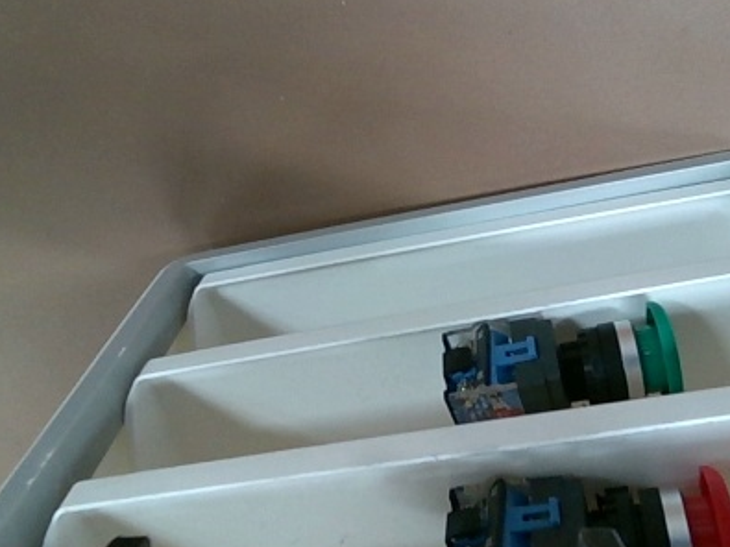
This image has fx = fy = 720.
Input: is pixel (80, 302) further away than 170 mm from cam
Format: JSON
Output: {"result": true}
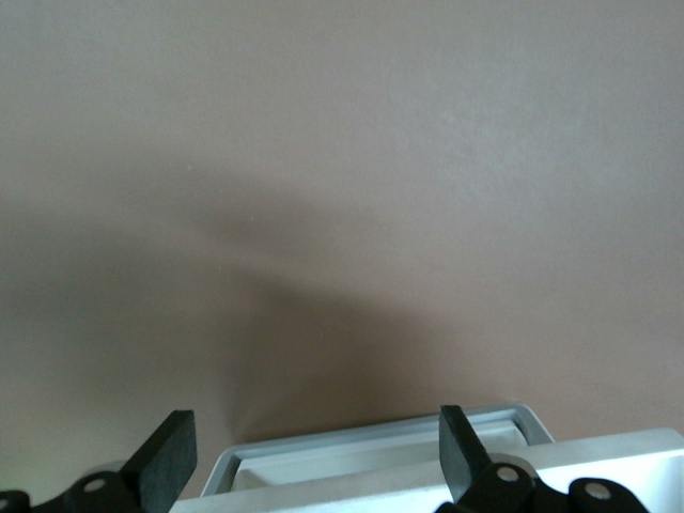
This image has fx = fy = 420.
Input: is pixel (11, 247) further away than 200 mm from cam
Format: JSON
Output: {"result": true}
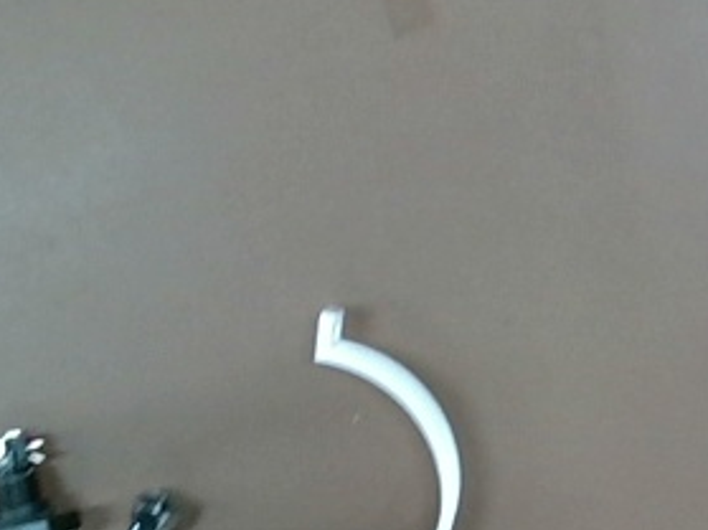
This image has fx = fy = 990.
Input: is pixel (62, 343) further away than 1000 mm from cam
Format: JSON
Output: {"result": false}
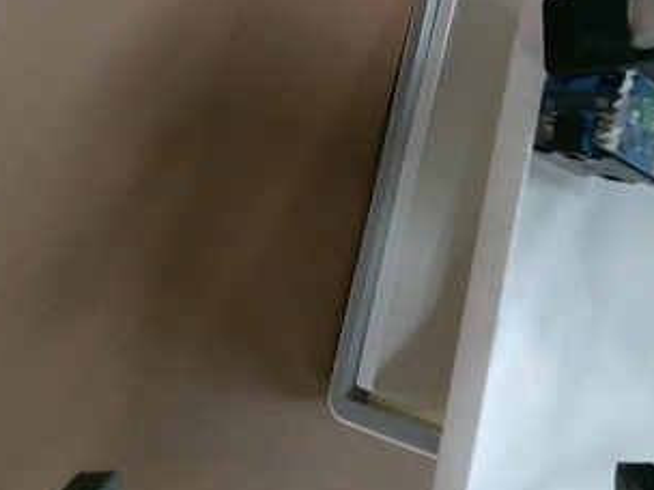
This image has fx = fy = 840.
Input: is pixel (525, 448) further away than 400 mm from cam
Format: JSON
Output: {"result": false}
